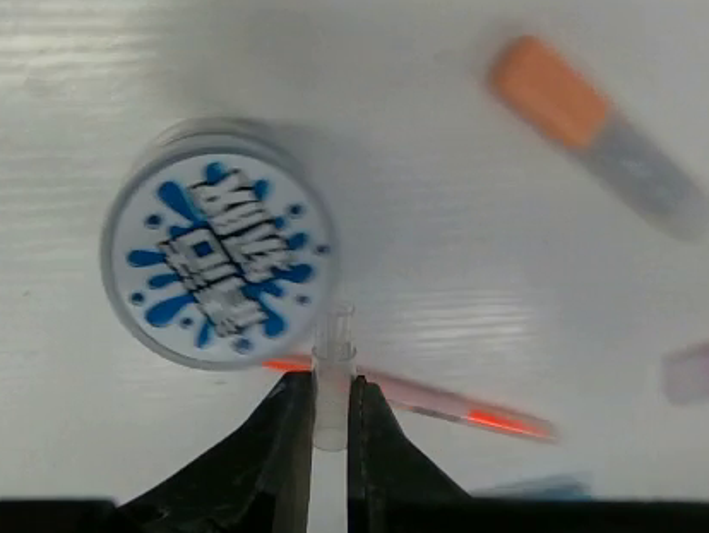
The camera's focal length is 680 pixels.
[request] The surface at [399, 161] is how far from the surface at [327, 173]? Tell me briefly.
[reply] 2.8 cm
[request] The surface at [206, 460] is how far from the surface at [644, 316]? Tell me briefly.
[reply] 25.7 cm
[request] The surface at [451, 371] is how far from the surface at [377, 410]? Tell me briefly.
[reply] 17.4 cm
